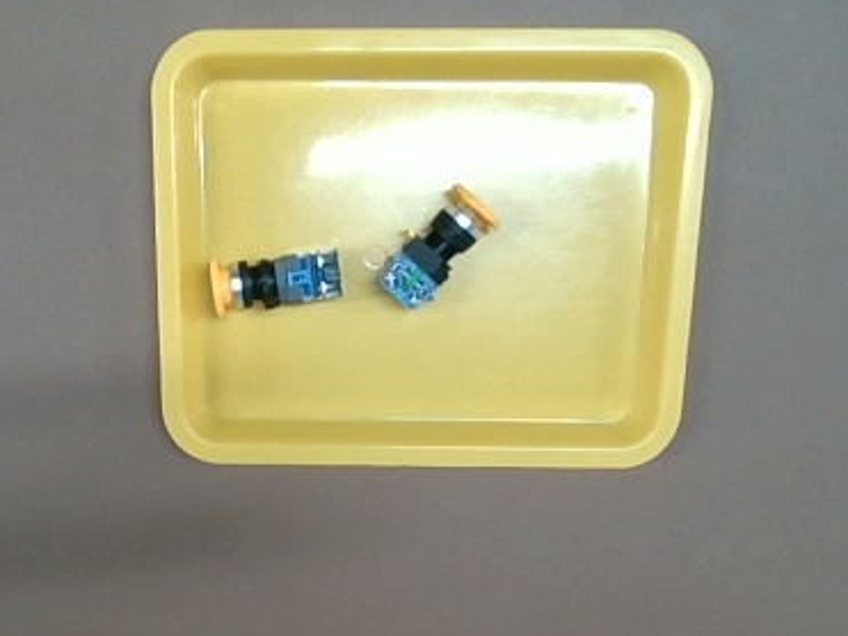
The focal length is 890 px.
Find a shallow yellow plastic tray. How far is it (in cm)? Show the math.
Pixel: (298, 138)
Edge pixels: (158, 248), (696, 248)
Apparent span = 696 - 158 = 538 px
Actual span ≈ 33.1 cm
Distance from the camera = focal length × actual span / apparent span = 890 × 33.1 / 538 = 54.8 cm
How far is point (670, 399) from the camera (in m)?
0.559
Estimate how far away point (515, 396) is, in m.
0.590
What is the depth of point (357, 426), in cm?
59.3
